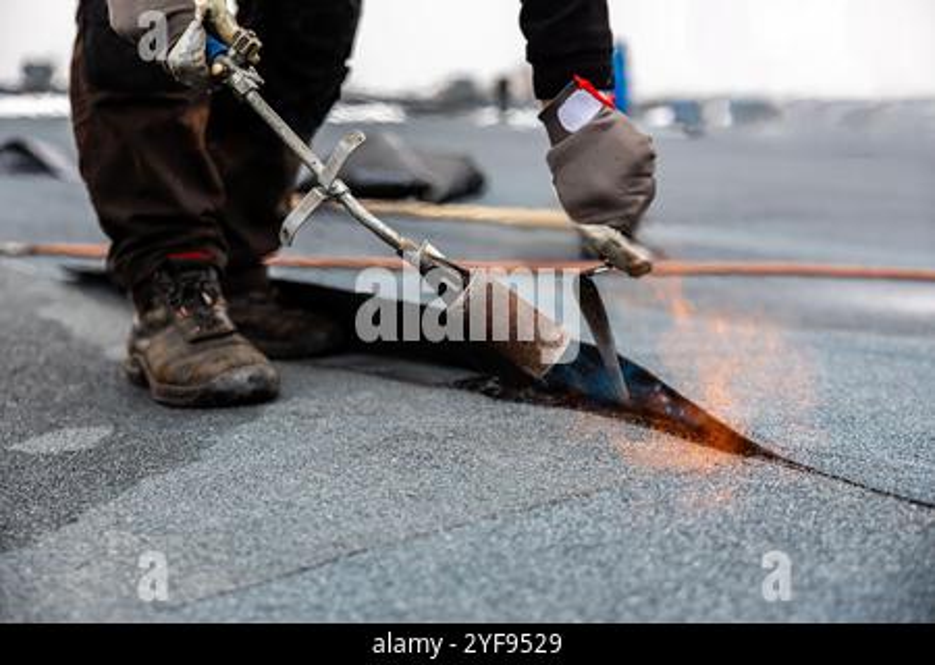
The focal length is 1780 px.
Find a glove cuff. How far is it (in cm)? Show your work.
Location: (572, 109)
Edges: (547, 131), (597, 90)
Span in the image = √((597 − 547)² + (131 − 90)²) = 65 px
Physical span ≈ 7.0 cm
Depth = focal length × physical span ÷ span in the image = 1780 × 7.0 ÷ 65 = 191.7 cm
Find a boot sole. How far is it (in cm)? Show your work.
Location: (208, 391)
Edges: (127, 377), (277, 389)
Span in the image = √((277 − 127)² + (389 − 377)²) = 150 px
Physical span ≈ 17.1 cm
Depth = focal length × physical span ÷ span in the image = 1780 × 17.1 ÷ 150 = 202.9 cm
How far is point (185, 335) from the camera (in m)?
2.096
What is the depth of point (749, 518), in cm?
160.8
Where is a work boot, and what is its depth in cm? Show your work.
Location: (194, 343)
Edges: (144, 285), (242, 404)
Span in the image = √((242 − 144)² + (404 − 285)²) = 154 px
Physical span ≈ 18.1 cm
Depth = focal length × physical span ÷ span in the image = 1780 × 18.1 ÷ 154 = 209.2 cm
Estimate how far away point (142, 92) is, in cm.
205.9
